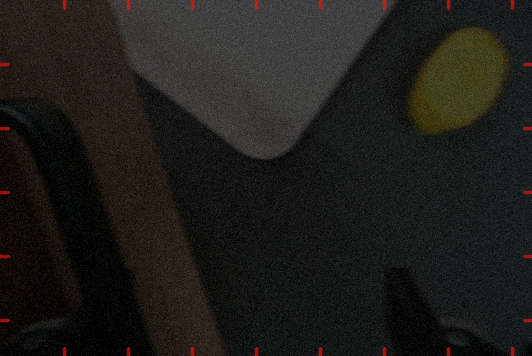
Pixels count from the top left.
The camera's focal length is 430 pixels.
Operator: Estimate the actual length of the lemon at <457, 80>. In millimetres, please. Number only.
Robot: 88
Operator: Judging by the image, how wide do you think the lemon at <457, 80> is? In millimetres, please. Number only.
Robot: 57
